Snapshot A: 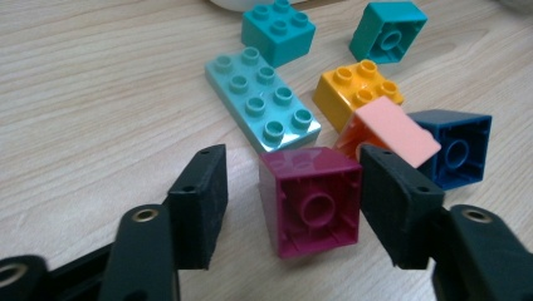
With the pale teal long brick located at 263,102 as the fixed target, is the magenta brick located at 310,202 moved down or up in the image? up
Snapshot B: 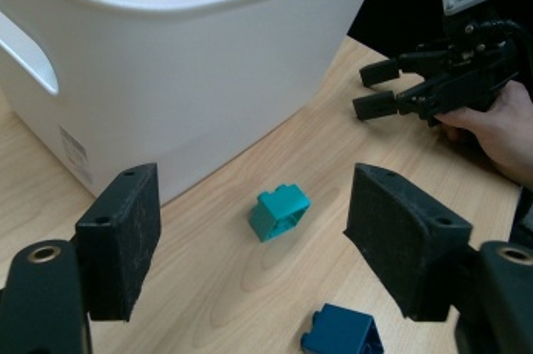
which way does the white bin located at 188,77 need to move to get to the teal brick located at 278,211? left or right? right
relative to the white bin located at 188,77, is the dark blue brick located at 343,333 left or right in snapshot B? right
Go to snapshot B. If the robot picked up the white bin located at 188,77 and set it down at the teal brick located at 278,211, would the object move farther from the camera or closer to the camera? farther
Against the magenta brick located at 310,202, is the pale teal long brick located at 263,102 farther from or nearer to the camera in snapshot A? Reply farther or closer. farther
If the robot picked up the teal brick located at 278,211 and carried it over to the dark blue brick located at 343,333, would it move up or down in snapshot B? down
